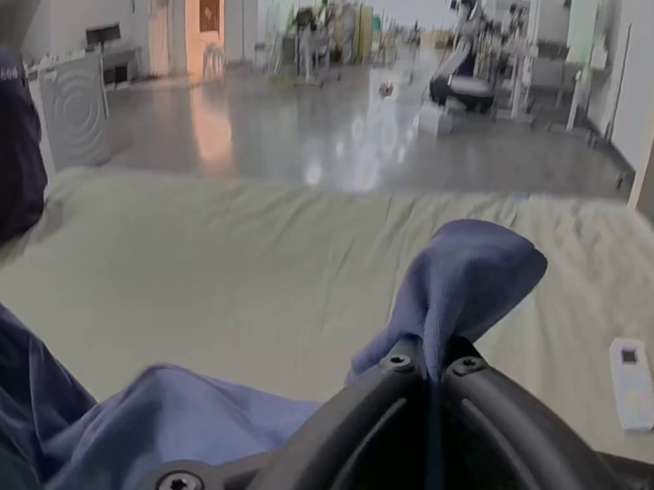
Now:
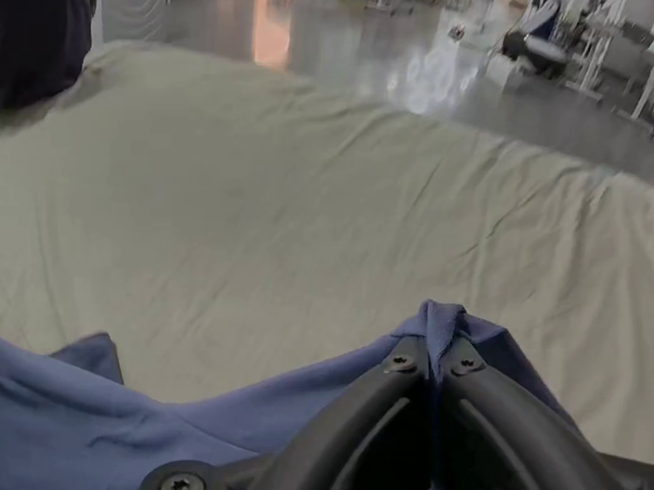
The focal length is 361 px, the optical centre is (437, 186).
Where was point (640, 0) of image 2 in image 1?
[551, 15]
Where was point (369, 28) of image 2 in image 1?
[303, 103]
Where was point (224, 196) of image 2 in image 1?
[184, 299]
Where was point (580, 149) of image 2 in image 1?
[520, 173]
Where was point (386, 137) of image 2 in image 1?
[310, 220]
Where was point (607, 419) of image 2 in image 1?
hidden
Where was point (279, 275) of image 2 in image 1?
[235, 352]
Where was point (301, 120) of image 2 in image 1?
[237, 220]
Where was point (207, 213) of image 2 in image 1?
[173, 315]
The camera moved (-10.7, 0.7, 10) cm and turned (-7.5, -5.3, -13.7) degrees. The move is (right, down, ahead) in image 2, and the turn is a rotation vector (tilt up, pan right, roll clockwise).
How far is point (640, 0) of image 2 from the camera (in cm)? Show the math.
In image 1: (551, 15)
Lens distortion: too large to triangulate
Depth ≈ 420.8 cm
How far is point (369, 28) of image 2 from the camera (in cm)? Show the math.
In image 1: (303, 103)
Lens distortion: too large to triangulate
Depth ≈ 392.4 cm
